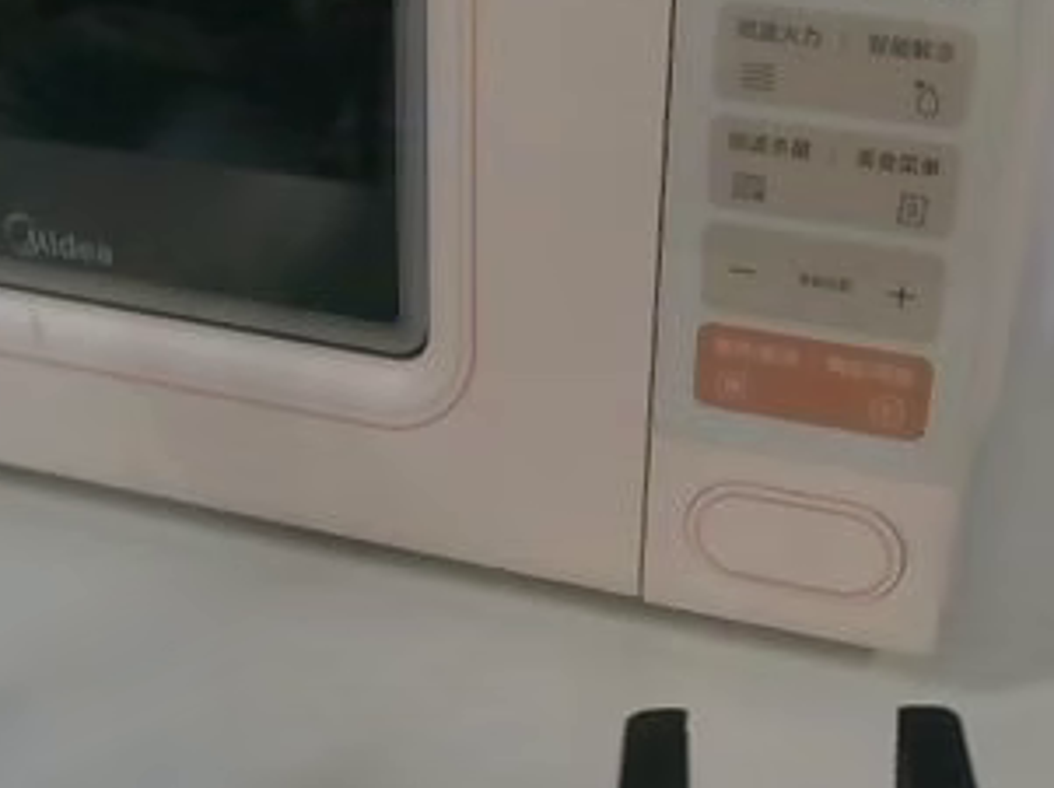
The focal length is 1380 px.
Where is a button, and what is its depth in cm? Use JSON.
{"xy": [800, 537], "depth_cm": 35.9}
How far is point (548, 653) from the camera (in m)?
0.376
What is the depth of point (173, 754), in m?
0.330
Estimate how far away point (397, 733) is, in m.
0.343
